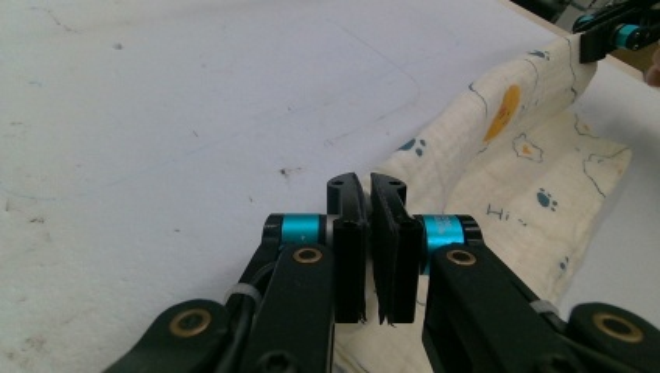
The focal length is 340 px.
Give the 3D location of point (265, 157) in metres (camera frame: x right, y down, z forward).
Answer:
(-0.038, -0.017, 0.201)

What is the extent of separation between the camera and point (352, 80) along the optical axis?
277 millimetres

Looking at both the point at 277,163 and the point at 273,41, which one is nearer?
the point at 277,163

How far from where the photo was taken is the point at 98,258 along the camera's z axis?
0.466ft

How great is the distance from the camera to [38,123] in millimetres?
178

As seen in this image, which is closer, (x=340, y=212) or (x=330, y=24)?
(x=340, y=212)

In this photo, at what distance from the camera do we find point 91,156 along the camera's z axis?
0.567 ft

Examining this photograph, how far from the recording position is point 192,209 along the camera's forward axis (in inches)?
6.61

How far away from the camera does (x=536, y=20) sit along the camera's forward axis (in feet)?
1.64

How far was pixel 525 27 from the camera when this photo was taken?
470mm

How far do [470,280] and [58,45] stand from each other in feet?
0.92

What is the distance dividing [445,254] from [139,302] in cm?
12.4

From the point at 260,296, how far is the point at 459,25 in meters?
0.45

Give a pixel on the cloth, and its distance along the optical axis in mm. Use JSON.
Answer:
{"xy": [514, 179], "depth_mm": 243}

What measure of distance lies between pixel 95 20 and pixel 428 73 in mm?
274

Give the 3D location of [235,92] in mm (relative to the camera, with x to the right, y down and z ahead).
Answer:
(-65, -65, 232)

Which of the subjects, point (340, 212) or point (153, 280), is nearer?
point (340, 212)

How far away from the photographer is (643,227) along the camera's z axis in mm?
242
